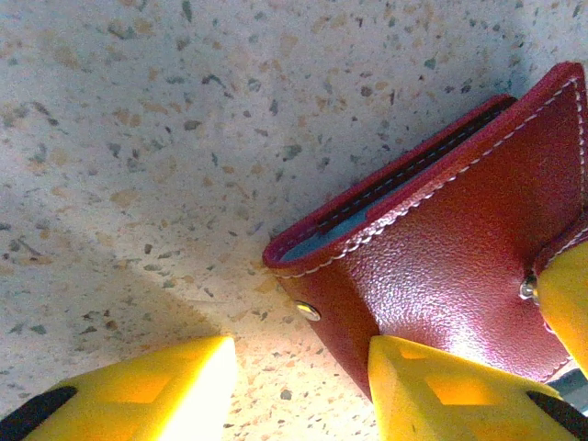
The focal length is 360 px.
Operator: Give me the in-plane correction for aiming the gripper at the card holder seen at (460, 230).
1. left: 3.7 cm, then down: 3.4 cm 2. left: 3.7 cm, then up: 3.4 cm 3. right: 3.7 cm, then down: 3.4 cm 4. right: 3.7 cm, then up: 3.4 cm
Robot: 4.
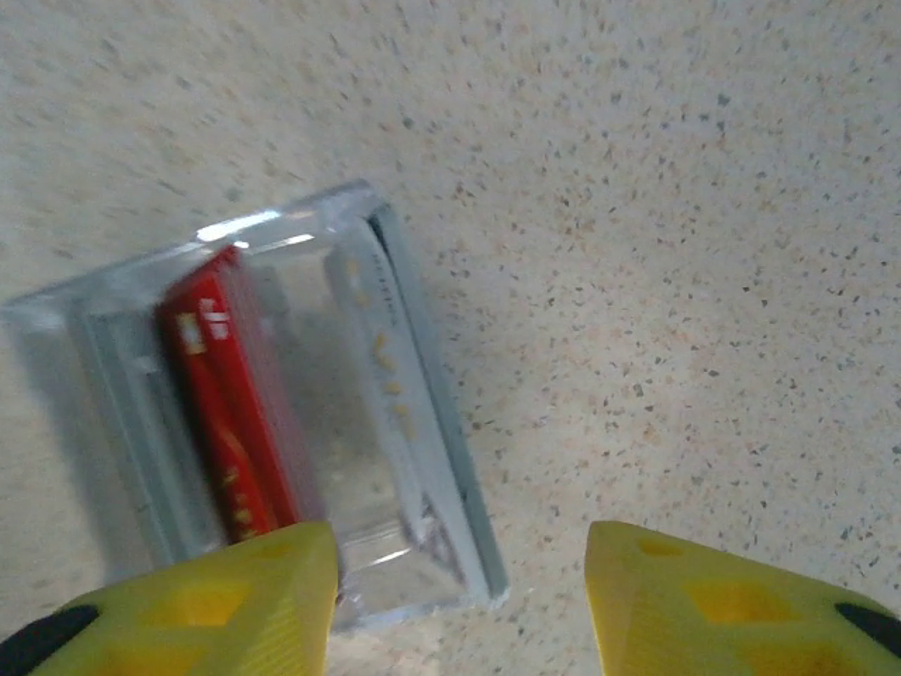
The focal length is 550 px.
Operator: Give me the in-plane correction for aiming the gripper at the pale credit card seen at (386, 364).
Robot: Left: 1.7 cm, then up: 1.1 cm
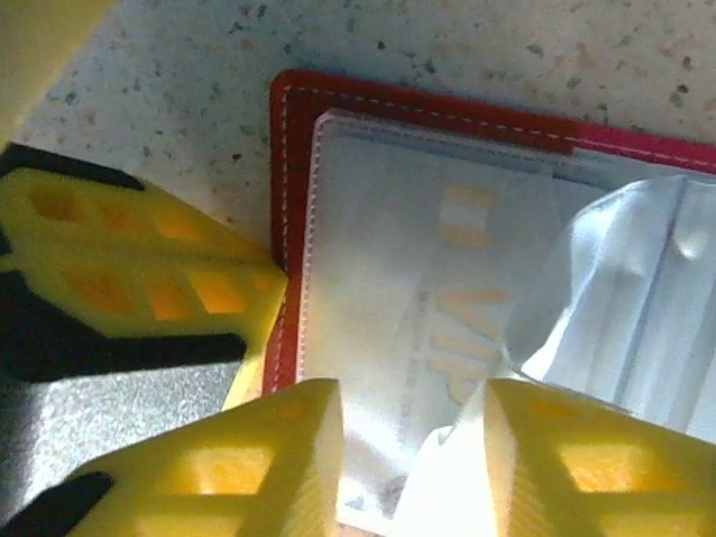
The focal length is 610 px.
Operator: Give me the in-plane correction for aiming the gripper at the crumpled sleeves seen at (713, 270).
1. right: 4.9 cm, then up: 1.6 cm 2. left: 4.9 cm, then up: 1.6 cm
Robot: 1.
